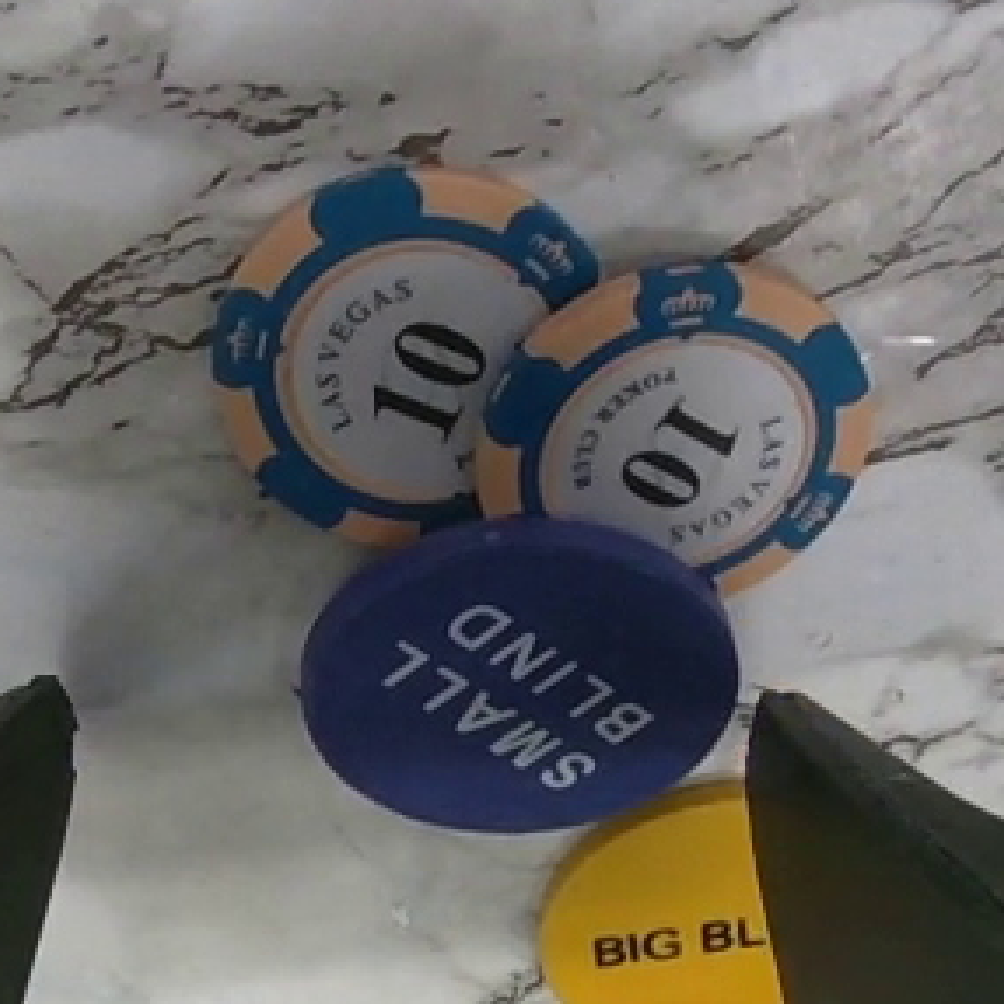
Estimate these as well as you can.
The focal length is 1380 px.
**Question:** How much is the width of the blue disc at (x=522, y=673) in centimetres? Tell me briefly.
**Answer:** Probably around 4.7 cm.

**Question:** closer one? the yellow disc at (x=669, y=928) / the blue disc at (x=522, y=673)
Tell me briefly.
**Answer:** It's the blue disc.

